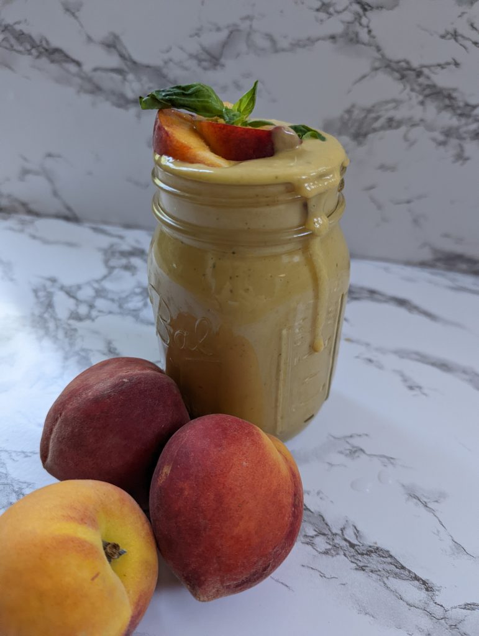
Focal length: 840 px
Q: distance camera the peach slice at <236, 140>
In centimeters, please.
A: 31.9 centimeters
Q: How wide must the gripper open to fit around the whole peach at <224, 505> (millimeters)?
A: 55 millimeters
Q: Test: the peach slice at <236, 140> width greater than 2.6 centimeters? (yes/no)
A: no
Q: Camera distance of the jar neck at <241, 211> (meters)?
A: 0.310 meters
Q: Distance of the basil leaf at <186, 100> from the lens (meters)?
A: 0.326 meters
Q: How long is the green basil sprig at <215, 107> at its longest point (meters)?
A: 0.074 meters
